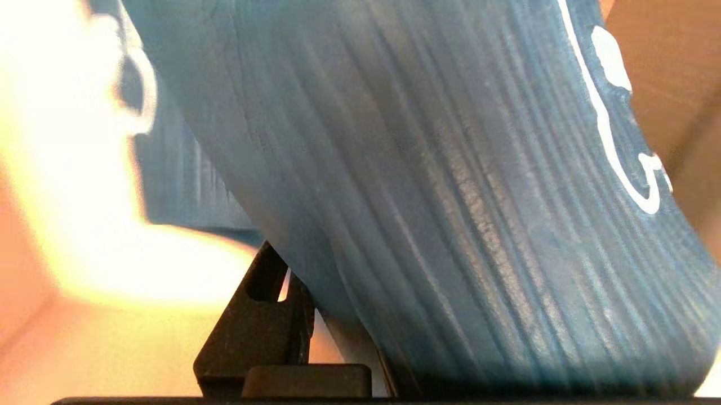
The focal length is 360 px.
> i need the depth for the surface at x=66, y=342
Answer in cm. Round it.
21 cm
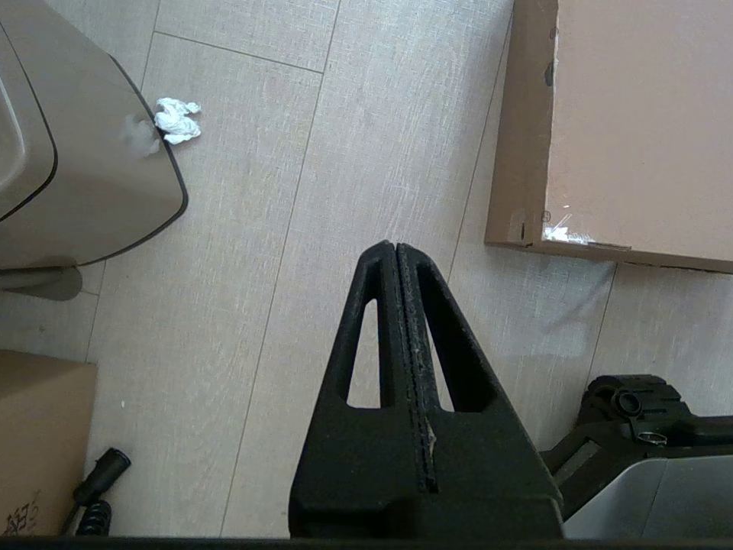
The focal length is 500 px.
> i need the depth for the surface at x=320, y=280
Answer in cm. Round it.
56 cm
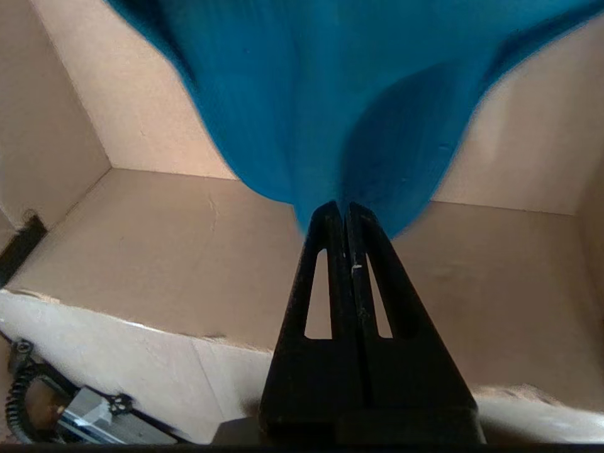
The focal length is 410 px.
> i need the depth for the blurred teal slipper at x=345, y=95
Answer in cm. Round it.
17 cm
